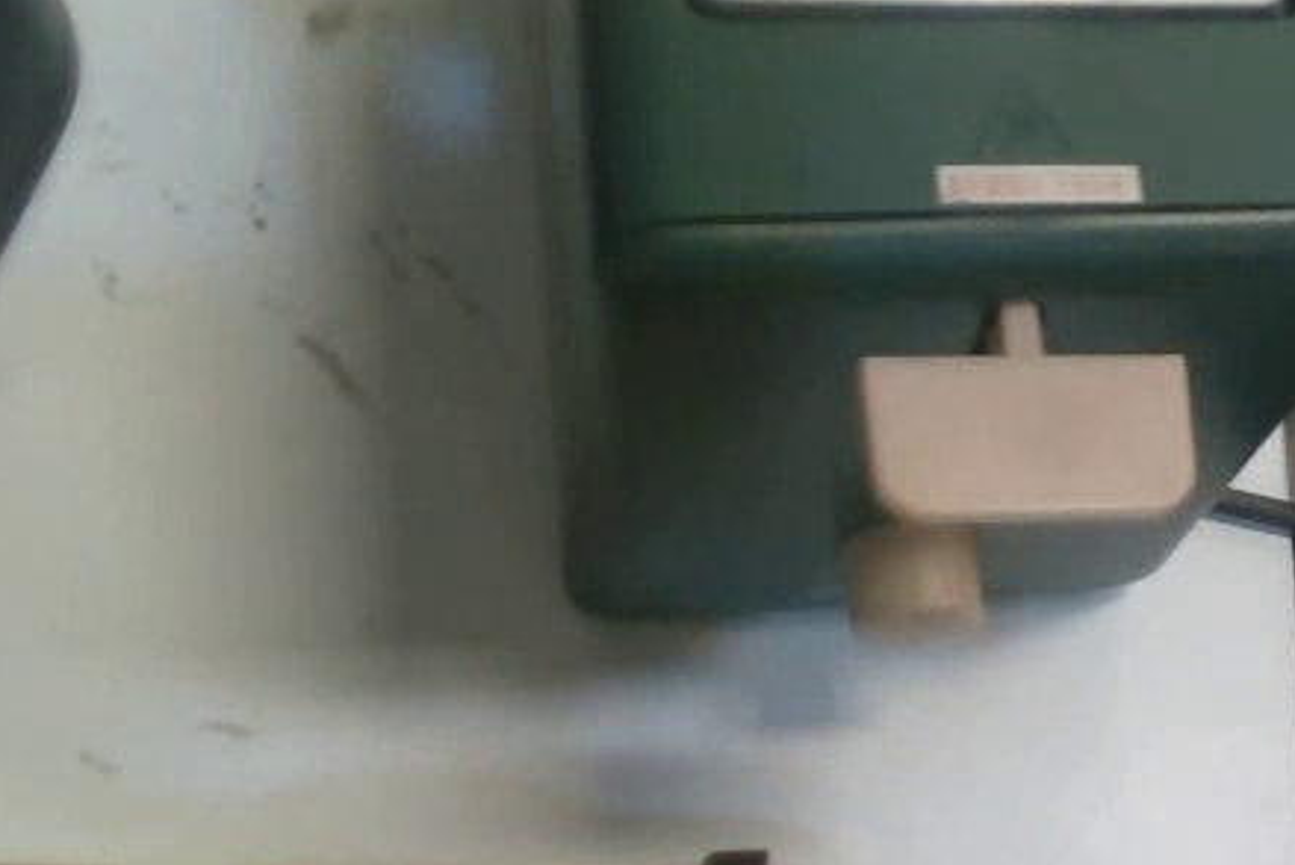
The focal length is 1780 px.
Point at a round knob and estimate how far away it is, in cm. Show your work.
Position in the image: (915, 577)
Opposite edges: (846, 582), (978, 567)
Span in the image = √((978 - 846)² + (582 - 567)²) = 133 px
Real span ≈ 2.6 cm
Distance = focal length · real span / span in the image = 1780 · 2.6 / 133 = 34.8 cm
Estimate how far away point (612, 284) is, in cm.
25.5
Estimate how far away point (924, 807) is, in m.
0.387
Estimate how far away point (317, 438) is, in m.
0.392
